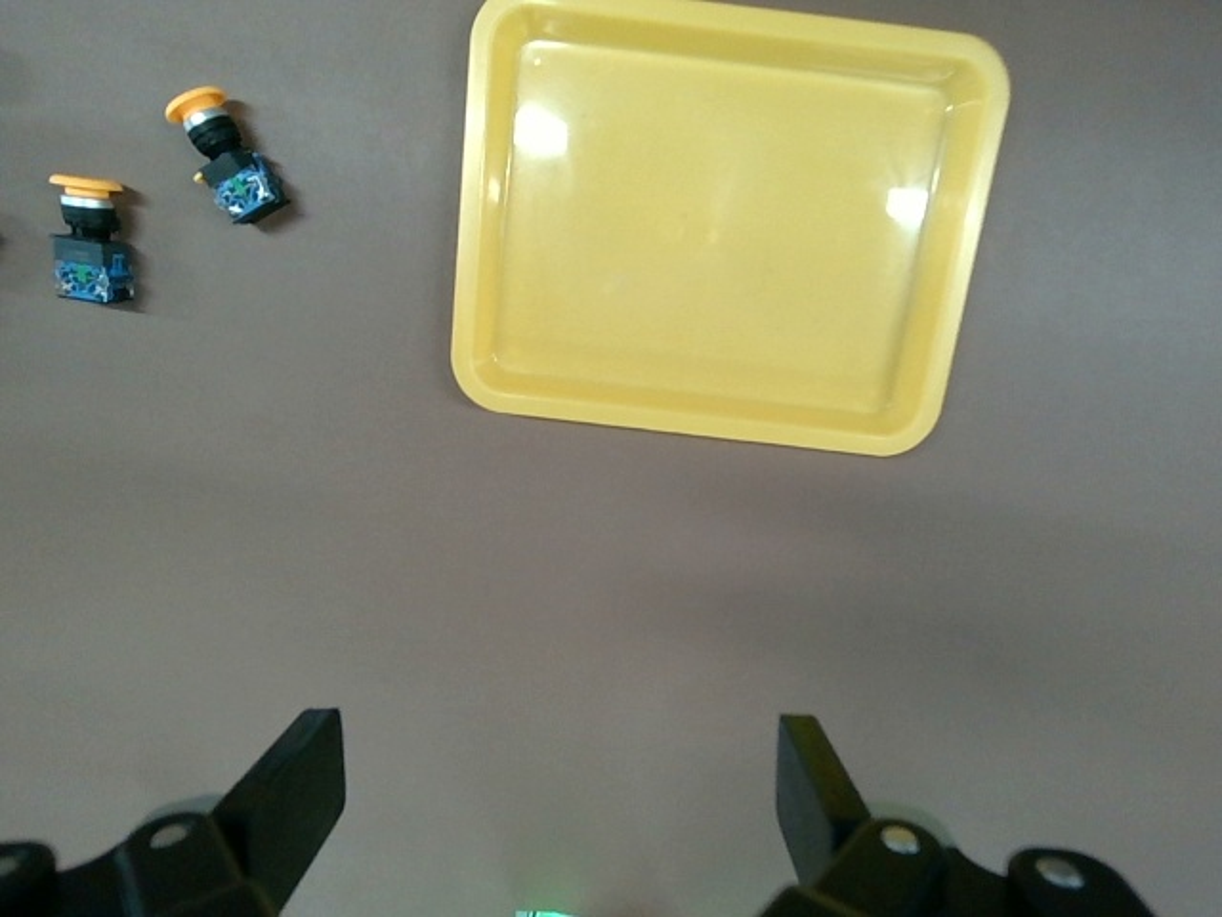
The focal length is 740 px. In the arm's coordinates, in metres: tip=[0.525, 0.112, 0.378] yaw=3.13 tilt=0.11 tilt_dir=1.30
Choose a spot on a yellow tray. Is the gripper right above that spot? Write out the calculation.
Yellow tray: pixel (722, 201)
Going straight down, the gripper lands at: (609, 430)
Gap right in the picture ≈ 0.078 m
Gap up in the picture ≈ 0.156 m
Picture right, in the arm's axes = (cos(yaw), sin(yaw)) = (cos(3.13), sin(3.13)) = (-1.000, 0.012)
Picture up, in the arm's axes = (-sin(yaw), cos(yaw)) = (-0.012, -1.000)
Move = gap right × picture right + gap up × picture up = 0.078 × (-1.000, 0.012) + 0.156 × (-0.012, -1.000) = (-0.080, -0.155) m
New position = tip + move = (0.525, 0.112) + (-0.080, -0.155) = (0.445, -0.043) m
Distance to move = √((-0.080)² + (-0.155)²) = 0.174 m
Lined up (within 0.02 m)? 0.174 ≥ 0.02, so no
